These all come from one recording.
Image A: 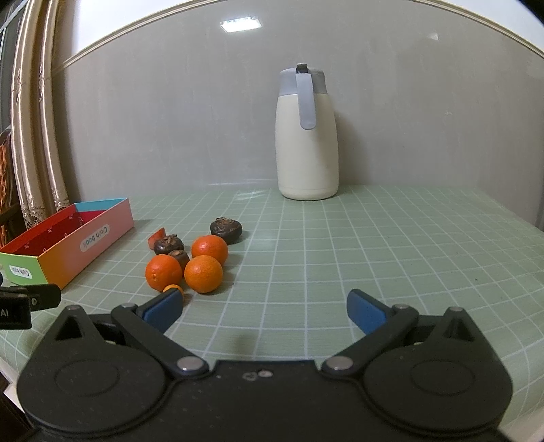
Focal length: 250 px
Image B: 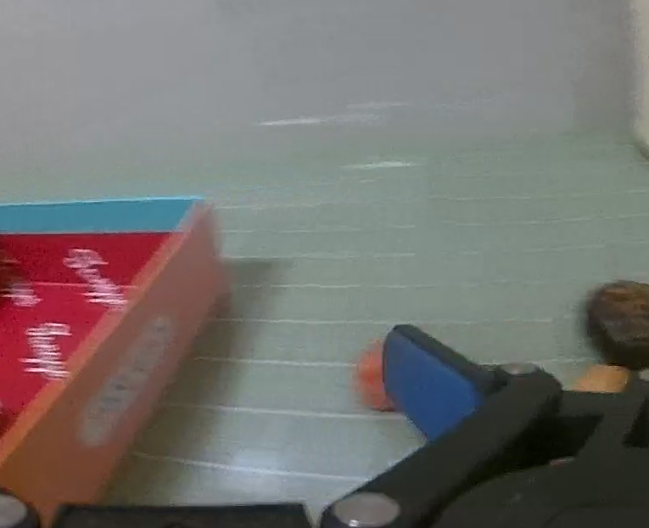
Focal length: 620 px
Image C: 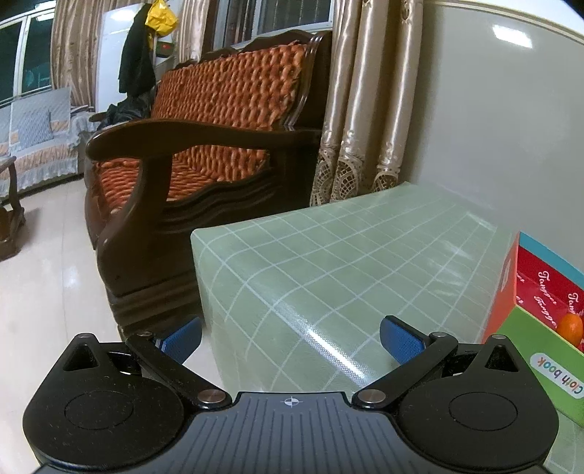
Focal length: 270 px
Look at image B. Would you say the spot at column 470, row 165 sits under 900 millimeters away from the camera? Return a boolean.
true
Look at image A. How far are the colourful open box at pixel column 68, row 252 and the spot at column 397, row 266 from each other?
428 millimeters
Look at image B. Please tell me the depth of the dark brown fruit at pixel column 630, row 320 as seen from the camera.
242 millimeters
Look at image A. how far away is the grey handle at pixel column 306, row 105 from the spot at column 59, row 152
890 millimeters
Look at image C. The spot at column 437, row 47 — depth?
479 millimeters
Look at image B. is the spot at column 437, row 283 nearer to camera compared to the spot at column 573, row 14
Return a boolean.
true
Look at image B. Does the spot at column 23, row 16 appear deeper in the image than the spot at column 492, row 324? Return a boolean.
true
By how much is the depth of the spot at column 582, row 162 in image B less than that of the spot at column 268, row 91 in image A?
106 millimeters
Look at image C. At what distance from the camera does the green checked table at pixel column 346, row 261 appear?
280 millimeters
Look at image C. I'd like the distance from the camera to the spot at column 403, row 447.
42 millimeters
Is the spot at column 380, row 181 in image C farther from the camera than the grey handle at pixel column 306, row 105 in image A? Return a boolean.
true
